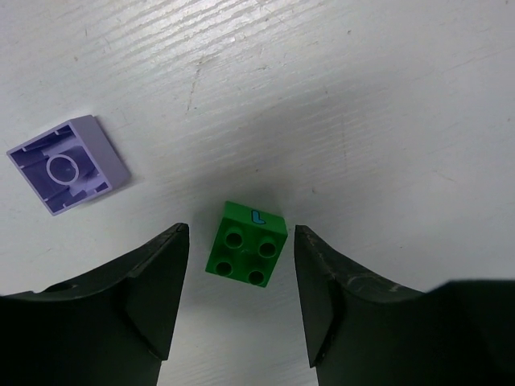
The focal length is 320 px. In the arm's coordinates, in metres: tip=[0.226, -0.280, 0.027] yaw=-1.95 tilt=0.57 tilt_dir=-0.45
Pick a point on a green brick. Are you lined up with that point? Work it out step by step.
Green brick: pixel (246, 244)
Spot straight below the gripper: (240, 231)
Gap right in the picture ≈ 0.003 m
Gap up in the picture ≈ -0.004 m
Picture right, in the arm's axes = (cos(yaw), sin(yaw)) = (cos(-1.95), sin(-1.95)) = (-0.370, -0.929)
Picture up, in the arm's axes = (-sin(yaw), cos(yaw)) = (0.929, -0.370)
Move = gap right × picture right + gap up × picture up = 0.003 × (-0.370, -0.929) + (-0.004) × (0.929, -0.370) = (-0.005, -0.001) m
New position = tip + move = (0.226, -0.280) + (-0.005, -0.001) = (0.221, -0.281) m
Length of the move = √((-0.005)² + (-0.001)²) = 0.005 m
Lined up (within 0.02 m)? 0.005 < 0.02, so yes
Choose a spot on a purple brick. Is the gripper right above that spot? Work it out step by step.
Purple brick: pixel (70, 163)
Spot straight below the gripper: (240, 231)
Gap right in the picture ≈ -0.074 m
Gap up in the picture ≈ 0.033 m
Picture right, in the arm's axes = (cos(yaw), sin(yaw)) = (cos(-1.95), sin(-1.95)) = (-0.370, -0.929)
Picture up, in the arm's axes = (-sin(yaw), cos(yaw)) = (0.929, -0.370)
Move = gap right × picture right + gap up × picture up = -0.074 × (-0.370, -0.929) + 0.033 × (0.929, -0.370) = (0.058, 0.057) m
New position = tip + move = (0.226, -0.280) + (0.058, 0.057) = (0.284, -0.223) m
Length of the move = √(0.058² + 0.057²) = 0.081 m
Lined up (within 0.02 m)? 0.081 ≥ 0.02, so no
